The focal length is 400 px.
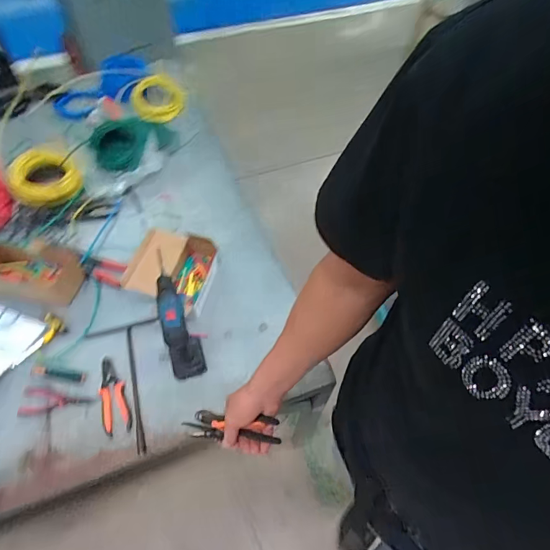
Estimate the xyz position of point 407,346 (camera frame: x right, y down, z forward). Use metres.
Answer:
(0.118, 0.064, 0.360)

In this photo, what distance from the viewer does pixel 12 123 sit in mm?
1325

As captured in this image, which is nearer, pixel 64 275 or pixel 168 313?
pixel 168 313

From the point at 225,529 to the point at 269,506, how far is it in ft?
0.503

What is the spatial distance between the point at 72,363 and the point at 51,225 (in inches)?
16.20

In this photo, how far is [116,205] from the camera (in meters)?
1.150

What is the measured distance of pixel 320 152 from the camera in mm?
2383

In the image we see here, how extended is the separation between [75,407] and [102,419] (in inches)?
2.56

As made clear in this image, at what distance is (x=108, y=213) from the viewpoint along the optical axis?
3.762 ft

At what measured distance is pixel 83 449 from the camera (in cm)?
78.7

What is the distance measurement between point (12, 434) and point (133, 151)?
32.69 inches

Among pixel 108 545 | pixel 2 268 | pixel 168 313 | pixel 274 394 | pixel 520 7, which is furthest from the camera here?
pixel 108 545

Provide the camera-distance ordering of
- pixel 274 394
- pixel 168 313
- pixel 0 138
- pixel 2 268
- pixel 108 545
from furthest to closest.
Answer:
1. pixel 0 138
2. pixel 108 545
3. pixel 2 268
4. pixel 168 313
5. pixel 274 394

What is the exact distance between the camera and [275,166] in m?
2.242

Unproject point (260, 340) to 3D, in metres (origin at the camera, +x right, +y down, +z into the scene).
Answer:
(-0.035, 0.156, 0.962)

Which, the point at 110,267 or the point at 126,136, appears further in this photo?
the point at 126,136

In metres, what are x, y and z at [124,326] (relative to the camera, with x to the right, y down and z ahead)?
(-0.356, 0.121, 0.956)

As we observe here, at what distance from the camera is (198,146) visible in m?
1.388

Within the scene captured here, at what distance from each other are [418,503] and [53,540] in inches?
48.20

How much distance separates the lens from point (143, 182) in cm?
124.6

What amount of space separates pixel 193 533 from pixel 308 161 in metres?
1.857

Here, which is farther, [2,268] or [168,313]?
[2,268]

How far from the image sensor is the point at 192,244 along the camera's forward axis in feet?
3.304
